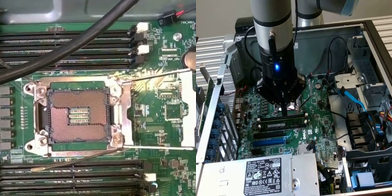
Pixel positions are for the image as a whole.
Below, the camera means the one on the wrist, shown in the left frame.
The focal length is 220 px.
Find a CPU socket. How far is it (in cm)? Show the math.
Pixel: (76, 115)
Edge pixels: (33, 117), (126, 115)
Apparent size = √((126 - 33)² + (117 - 115)²) = 93 px
True size ≈ 8.6 cm
Distance from the camera = focal length × true size / apparent size = 220 × 8.6 / 93 = 20.3 cm
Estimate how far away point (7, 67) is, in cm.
20.6
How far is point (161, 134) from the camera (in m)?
0.211
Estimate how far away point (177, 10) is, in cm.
19.7
